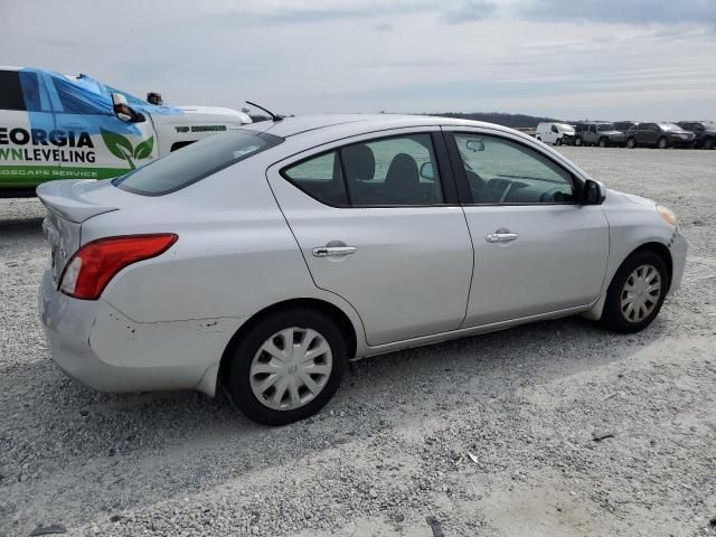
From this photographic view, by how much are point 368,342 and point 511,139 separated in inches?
64.2

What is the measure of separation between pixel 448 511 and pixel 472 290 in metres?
1.41

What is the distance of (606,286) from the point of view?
14.5 ft

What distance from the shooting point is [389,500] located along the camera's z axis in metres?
2.77

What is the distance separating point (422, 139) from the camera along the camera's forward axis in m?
3.74

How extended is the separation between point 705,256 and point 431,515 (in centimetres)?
581

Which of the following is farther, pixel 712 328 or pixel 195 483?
pixel 712 328

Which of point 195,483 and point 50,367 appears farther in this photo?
point 50,367

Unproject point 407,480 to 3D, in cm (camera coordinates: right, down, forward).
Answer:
(23, 97, 291)

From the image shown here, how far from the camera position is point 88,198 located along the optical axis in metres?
3.28

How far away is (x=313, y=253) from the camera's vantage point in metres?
3.18

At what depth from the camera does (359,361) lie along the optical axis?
425 centimetres

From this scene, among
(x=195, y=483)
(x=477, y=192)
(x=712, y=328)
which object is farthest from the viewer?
(x=712, y=328)

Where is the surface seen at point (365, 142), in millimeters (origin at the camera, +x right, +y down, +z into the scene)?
(40, -698, 3525)

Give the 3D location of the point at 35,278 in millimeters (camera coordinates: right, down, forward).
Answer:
(-3031, 89, 5969)

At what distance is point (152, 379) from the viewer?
3002 millimetres

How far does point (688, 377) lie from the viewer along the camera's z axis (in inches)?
158

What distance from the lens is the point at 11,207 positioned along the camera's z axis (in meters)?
10.0

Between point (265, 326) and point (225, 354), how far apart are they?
25 centimetres

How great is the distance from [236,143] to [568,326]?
287cm

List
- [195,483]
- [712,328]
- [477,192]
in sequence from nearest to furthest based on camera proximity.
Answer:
[195,483] < [477,192] < [712,328]

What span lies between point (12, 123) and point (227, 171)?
5.68m

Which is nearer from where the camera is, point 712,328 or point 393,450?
point 393,450
